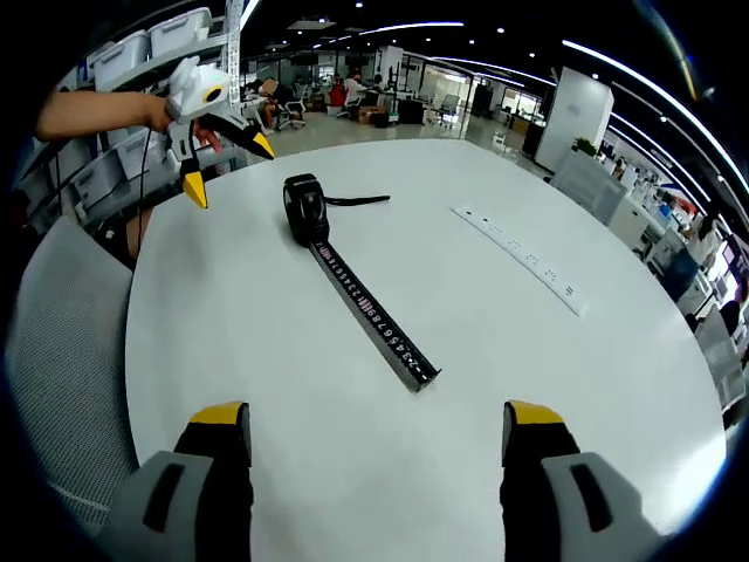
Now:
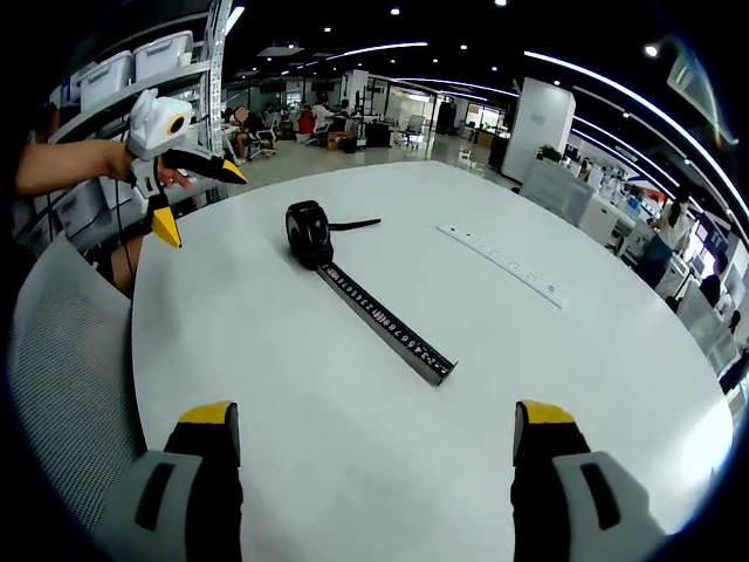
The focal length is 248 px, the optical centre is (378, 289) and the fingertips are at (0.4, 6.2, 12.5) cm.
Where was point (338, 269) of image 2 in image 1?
[331, 249]
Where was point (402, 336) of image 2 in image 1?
[385, 330]
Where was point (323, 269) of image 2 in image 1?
[316, 248]
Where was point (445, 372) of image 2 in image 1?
[427, 378]
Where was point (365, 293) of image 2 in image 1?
[354, 277]
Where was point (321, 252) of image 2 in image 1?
[314, 229]
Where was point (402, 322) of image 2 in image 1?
[387, 314]
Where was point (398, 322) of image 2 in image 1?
[383, 313]
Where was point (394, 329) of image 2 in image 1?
[379, 321]
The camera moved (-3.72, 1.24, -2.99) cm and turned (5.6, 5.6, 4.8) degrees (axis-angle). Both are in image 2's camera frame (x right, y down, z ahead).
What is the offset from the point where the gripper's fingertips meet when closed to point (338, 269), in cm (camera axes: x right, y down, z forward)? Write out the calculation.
In image 1: (331, 249)
Lens distortion: small
Corrected for the turn = (331, 249) rotated by (-5.6, -5.6, -4.8) degrees = (304, 278)
Disparity in x = 304 - 338 = -34 px
Pixels from centre = 304 - 378 = -74 px
Depth = (focal length * move right - pixels from centre * move ahead) / disparity = (248 * (-3.72) - (-74) * (-2.99)) / (-34) = (-922.56 - 221.26) / (-34) = -1143.82 / (-34) = 33.6 cm
Right of the camera = (x - centre x) * depth / focal length = (338 - 378) * 33.6 / 248 = -5.4 cm
Down from the camera = (y - centre y) * depth / focal length = (269 - 289) * 33.6 / 248 = -2.7 cm
From the fingertips = (right, down, depth) - fingertips = (-5.4, -2.7, 33.6) - (0.4, 6.2, 12.5) = (-5.8, -8.9, 21.1) cm
Between the fingers? no
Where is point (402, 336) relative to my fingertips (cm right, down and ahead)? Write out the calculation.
In image 1: (385, 330)
Lens distortion: small
Corrected for the turn = (385, 330) rotated by (-5.6, -5.6, -4.8) degrees = (365, 356)
Disparity in x = 365 - 402 = -37 px
Pixels from centre = 365 - 378 = -13 px
Depth = (focal length * move right - pixels from centre * move ahead) / disparity = (248 * (-3.72) - (-13) * (-2.99)) / (-37) = (-922.56 - 38.87) / (-37) = -961.43 / (-37) = 26.0 cm
Right of the camera = (x - centre x) * depth / focal length = (402 - 378) * 26.0 / 248 = 2.5 cm
Down from the camera = (y - centre y) * depth / focal length = (336 - 289) * 26.0 / 248 = 4.9 cm
From the fingertips = (right, down, depth) - fingertips = (2.5, 4.9, 26.0) - (0.4, 6.2, 12.5) = (2.1, -1.3, 13.5) cm
Between the fingers? no
